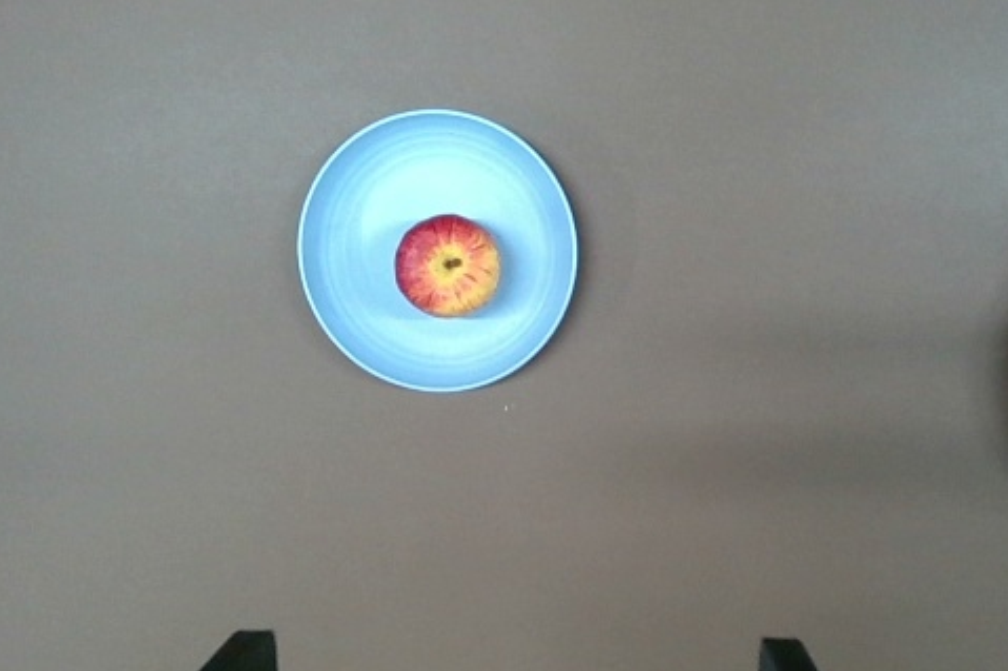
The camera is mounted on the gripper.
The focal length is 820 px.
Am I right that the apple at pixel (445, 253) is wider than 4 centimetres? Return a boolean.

true

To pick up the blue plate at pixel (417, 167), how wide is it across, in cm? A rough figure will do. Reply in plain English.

The estimated width of the blue plate at pixel (417, 167) is 20 centimetres.

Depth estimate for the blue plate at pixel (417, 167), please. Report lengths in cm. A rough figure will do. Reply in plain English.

Along the camera's viewing axis, the blue plate at pixel (417, 167) is 59 centimetres out.

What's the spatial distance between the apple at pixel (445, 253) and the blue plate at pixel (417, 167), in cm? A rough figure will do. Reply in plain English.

The straight-line distance between the apple at pixel (445, 253) and the blue plate at pixel (417, 167) is 9 centimetres.

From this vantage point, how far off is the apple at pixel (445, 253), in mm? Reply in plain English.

The distance between the lens and the apple at pixel (445, 253) is 539 millimetres.

